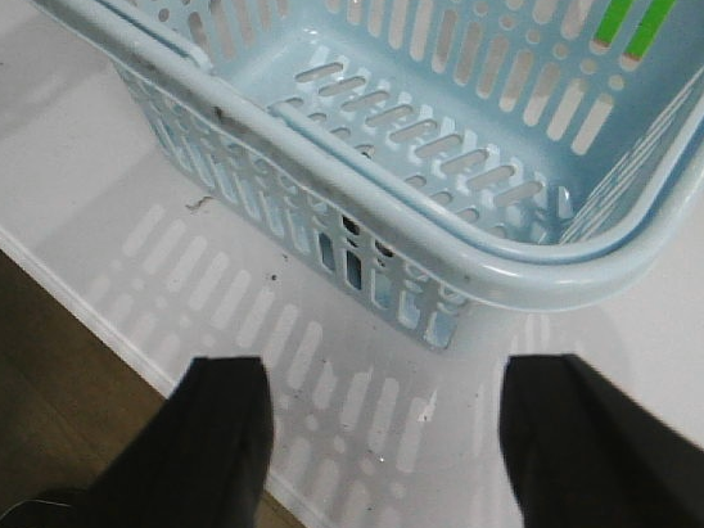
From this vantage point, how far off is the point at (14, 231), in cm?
Around 41.4 centimetres
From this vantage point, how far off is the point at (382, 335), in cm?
Around 38.9 centimetres
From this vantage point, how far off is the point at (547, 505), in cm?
Around 8.5 centimetres
